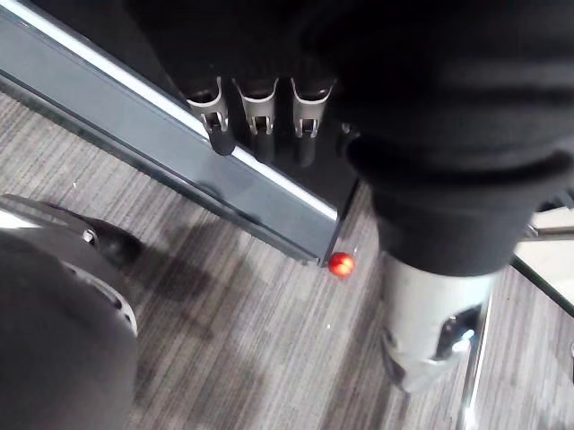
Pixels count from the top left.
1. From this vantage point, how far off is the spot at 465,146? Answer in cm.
6.2 cm
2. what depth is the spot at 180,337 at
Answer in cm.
51.5 cm
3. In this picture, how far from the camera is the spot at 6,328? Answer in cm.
13.7 cm
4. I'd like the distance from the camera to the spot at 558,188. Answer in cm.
6.4 cm
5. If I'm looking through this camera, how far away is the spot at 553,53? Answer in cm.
4.8 cm
